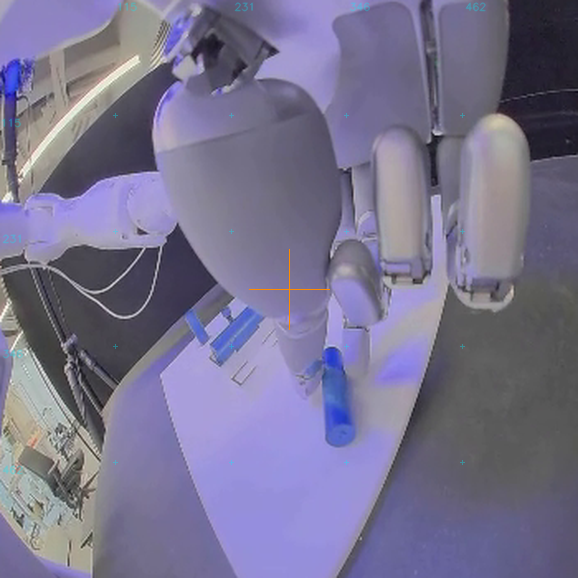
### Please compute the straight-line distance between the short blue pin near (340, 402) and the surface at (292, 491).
1.6 in.

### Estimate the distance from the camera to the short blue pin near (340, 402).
3.9 in.

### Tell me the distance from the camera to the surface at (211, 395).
7.7 in.

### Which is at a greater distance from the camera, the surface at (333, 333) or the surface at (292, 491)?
The surface at (333, 333).

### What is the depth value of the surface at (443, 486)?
2.2 in.

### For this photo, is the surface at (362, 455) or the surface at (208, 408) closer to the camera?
The surface at (362, 455).

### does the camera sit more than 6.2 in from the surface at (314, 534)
No.

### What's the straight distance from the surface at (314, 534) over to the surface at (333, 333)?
4.5 in.

